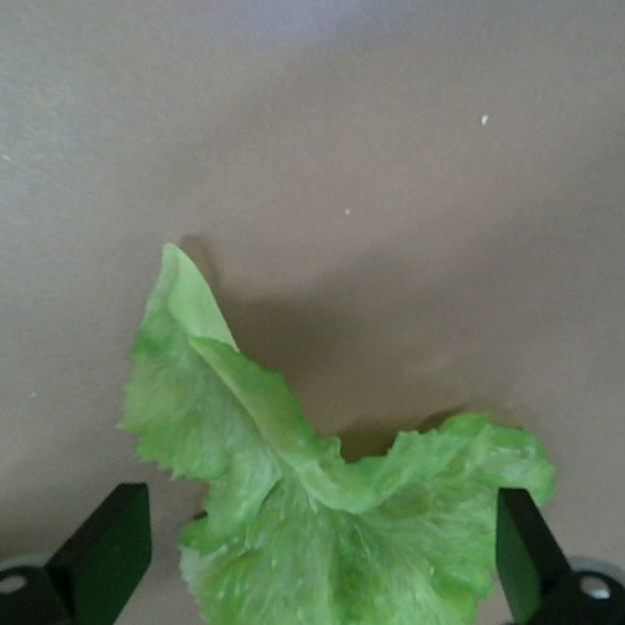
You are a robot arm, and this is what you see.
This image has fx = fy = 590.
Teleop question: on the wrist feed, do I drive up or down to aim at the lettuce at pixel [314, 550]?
down
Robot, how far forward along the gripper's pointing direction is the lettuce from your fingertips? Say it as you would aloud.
three centimetres
